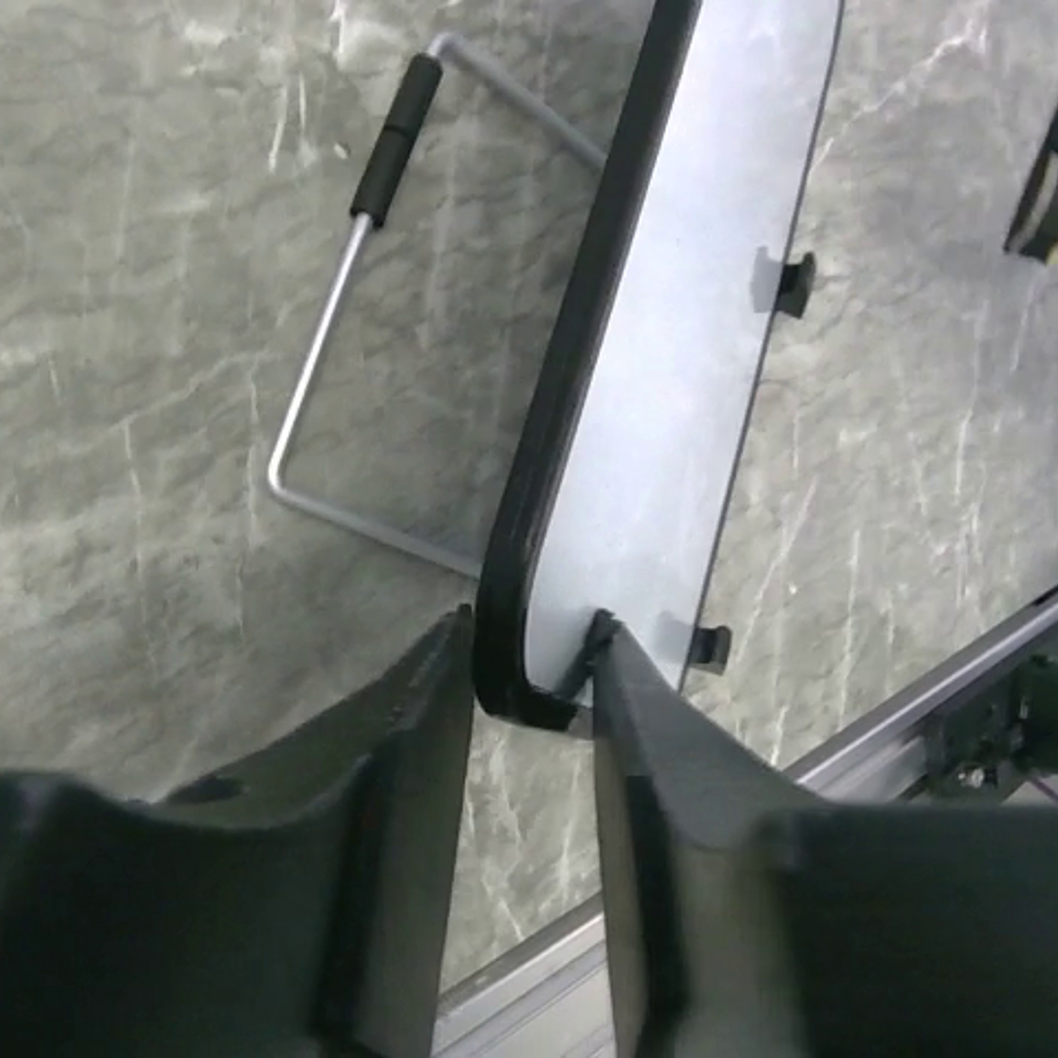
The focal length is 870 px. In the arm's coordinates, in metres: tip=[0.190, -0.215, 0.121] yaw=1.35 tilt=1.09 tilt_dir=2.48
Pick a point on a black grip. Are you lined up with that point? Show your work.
Black grip: pixel (419, 87)
Going straight down, the gripper lands at: (285, 611)
Gap right in the image ≈ 0.032 m
Gap up in the image ≈ 0.156 m
Image right, in the arm's axes = (cos(yaw), sin(yaw)) = (cos(1.35), sin(1.35)) = (0.219, 0.976)
Image up, in the arm's axes = (-sin(yaw), cos(yaw)) = (-0.976, 0.219)
Move = gap right × image right + gap up × image up = 0.032 × (0.219, 0.976) + 0.156 × (-0.976, 0.219) = (-0.145, 0.065) m
New position = tip + move = (0.190, -0.215) + (-0.145, 0.065) = (0.045, -0.150) m
Distance to move = √((-0.145)² + 0.065²) = 0.159 m
Lined up (within 0.02 m)? 0.159 ≥ 0.02, so no
